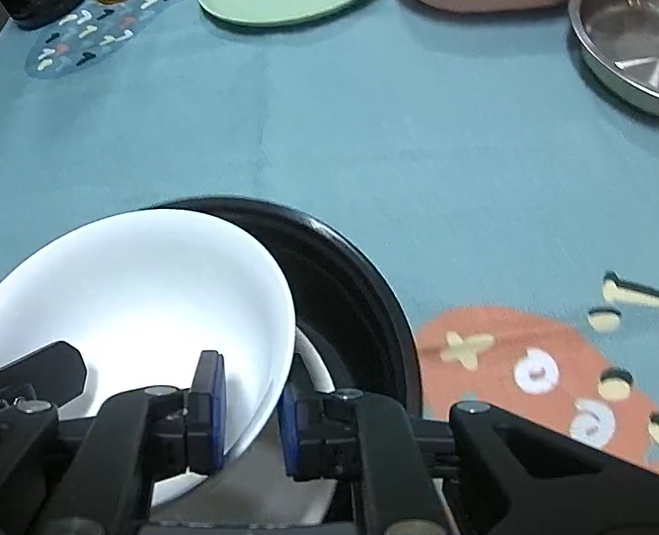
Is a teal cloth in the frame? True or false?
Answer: true
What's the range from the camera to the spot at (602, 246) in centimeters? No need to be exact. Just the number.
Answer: 24
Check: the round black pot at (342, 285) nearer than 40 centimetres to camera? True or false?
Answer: true
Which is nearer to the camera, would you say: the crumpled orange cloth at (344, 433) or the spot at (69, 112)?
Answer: not found
